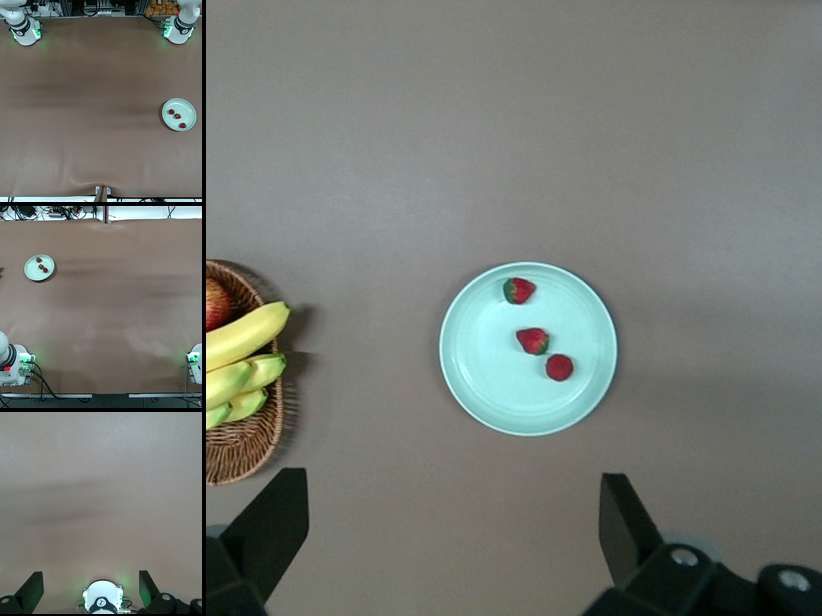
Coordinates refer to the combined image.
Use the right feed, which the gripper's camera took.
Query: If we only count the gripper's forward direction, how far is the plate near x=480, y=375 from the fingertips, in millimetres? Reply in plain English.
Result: Counting only the direction the gripper points, the plate near x=480, y=375 is ahead of the jaw tips by 422 mm.
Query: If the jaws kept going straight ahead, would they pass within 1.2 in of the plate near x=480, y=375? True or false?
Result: False.
